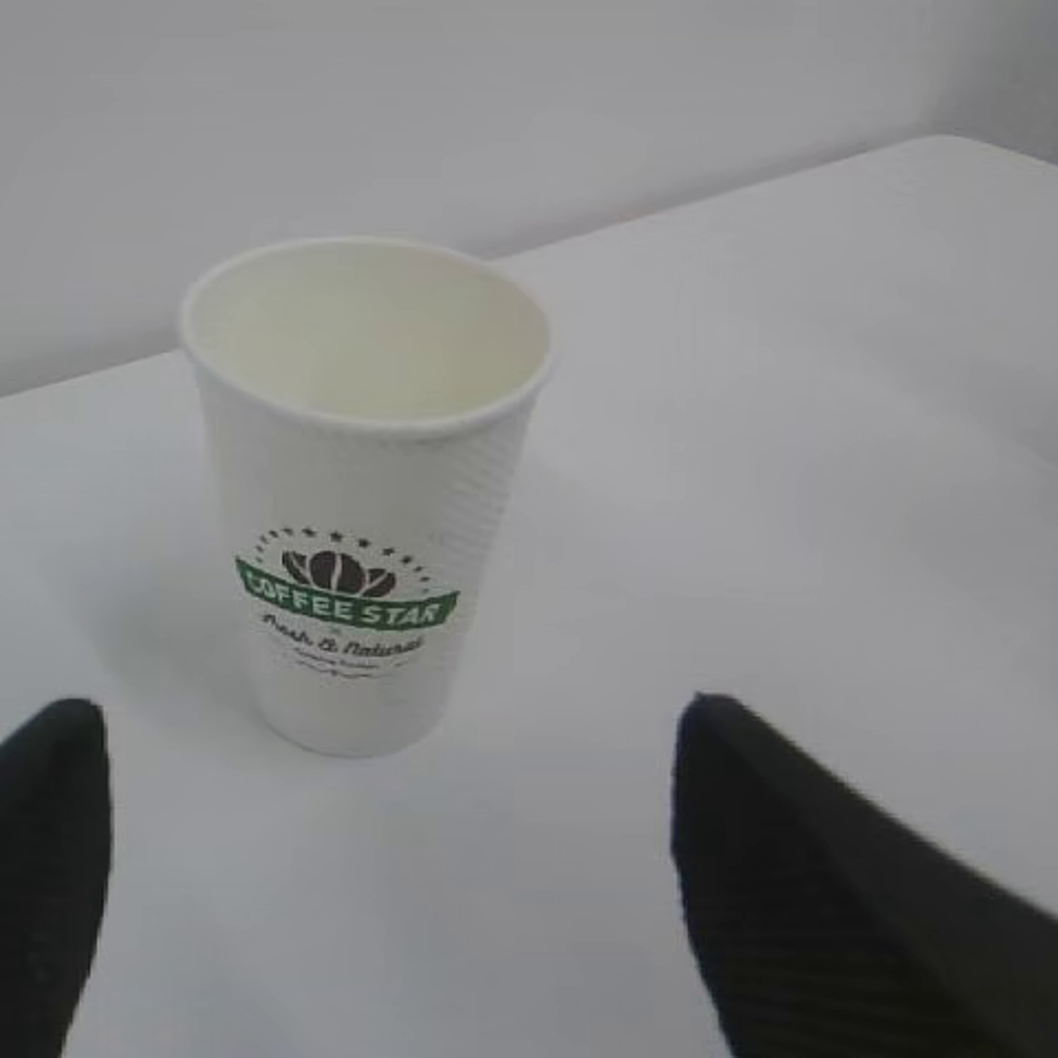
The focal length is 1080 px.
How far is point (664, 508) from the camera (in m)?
0.392
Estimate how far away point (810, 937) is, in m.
0.085
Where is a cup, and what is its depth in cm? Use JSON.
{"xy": [366, 488], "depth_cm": 22.0}
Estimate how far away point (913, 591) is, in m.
0.359
